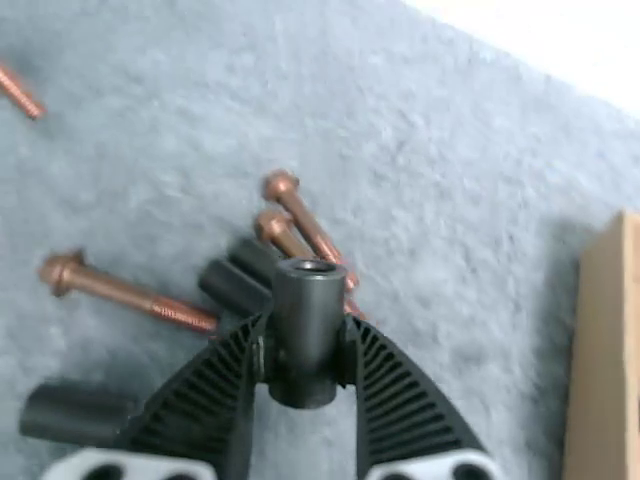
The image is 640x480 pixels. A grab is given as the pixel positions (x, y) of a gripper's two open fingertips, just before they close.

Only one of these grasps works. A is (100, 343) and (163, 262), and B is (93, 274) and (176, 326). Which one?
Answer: A

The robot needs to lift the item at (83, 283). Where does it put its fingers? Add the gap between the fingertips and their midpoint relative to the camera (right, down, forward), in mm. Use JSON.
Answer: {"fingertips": [[105, 332], [158, 268]], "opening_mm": 34, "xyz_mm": [-82, 24, 187]}

